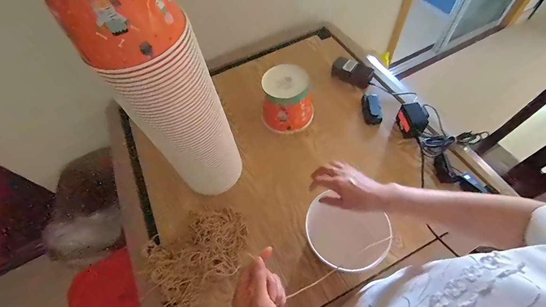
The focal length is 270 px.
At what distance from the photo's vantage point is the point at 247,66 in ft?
3.220

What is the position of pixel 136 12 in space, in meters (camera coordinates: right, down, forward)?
(-0.162, -0.167, 0.316)

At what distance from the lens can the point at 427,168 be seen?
0.718m

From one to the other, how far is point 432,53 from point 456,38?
18.8 cm

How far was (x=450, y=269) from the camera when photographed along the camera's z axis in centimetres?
30.7

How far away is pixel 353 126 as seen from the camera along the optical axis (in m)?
0.807

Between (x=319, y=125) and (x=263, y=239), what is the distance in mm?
394

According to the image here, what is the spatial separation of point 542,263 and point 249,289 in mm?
307

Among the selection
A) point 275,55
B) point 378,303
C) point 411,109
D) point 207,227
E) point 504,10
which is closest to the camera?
point 378,303

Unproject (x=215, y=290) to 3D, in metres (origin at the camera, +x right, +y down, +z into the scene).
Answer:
(-0.124, 0.297, 0.579)

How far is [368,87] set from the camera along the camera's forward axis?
33.88 inches

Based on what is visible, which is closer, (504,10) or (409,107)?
(409,107)

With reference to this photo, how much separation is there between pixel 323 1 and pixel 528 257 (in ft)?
5.273

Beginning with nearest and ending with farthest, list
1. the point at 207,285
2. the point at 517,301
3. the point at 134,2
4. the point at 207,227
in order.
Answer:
1. the point at 517,301
2. the point at 134,2
3. the point at 207,285
4. the point at 207,227

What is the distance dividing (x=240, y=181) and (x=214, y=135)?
0.206 metres

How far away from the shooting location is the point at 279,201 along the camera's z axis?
69.6 centimetres

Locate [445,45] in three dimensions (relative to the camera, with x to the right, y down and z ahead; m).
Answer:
(1.281, -0.802, 1.985)

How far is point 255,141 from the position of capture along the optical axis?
80.5cm

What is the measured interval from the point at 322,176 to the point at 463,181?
1.417 feet

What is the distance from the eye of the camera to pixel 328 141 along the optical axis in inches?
31.58

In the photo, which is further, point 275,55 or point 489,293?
point 275,55

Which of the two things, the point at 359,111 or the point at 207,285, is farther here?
the point at 359,111

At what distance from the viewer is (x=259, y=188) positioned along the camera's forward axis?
28.50 inches
